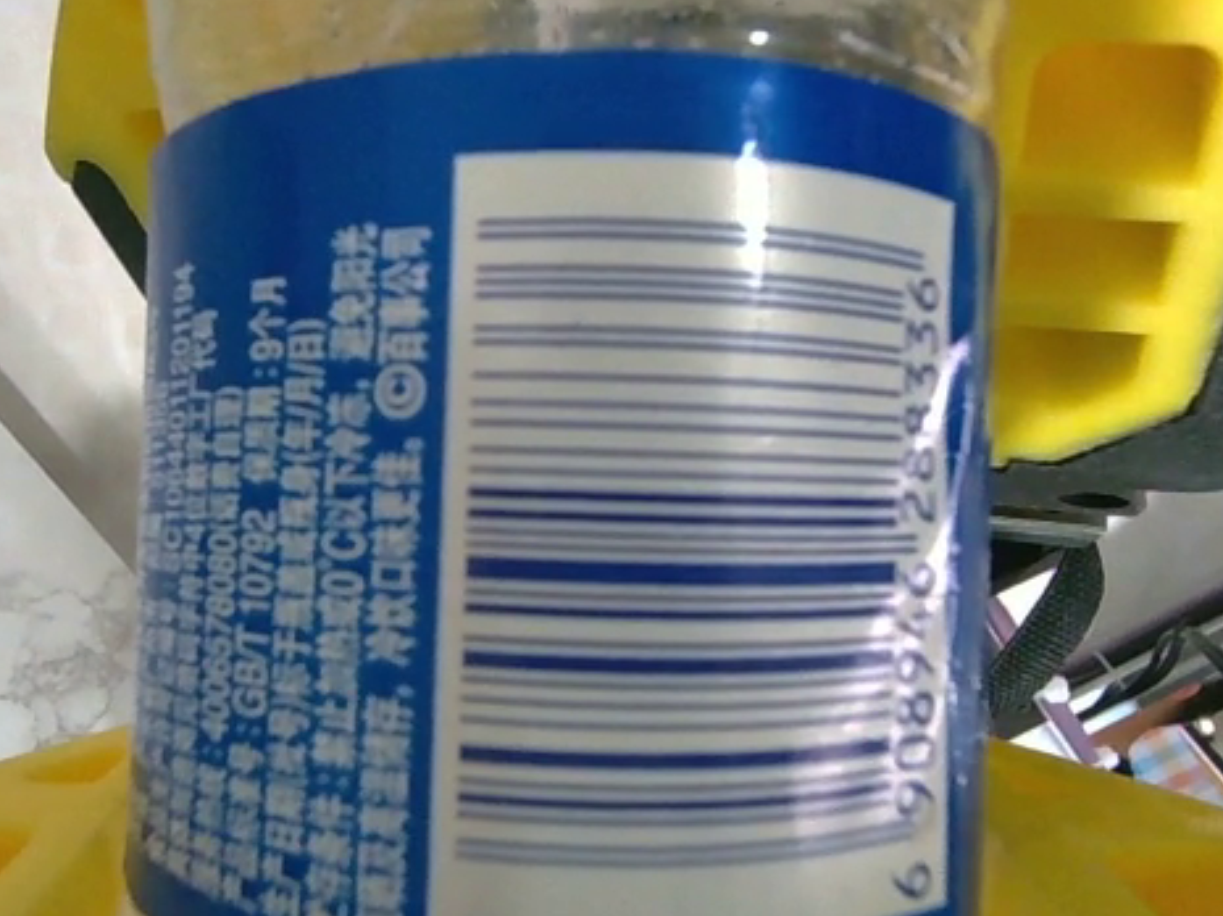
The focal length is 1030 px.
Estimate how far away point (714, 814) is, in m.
0.050
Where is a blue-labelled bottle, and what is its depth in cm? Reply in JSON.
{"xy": [556, 767], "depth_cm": 4.9}
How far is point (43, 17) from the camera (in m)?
0.592
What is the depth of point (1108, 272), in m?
0.069
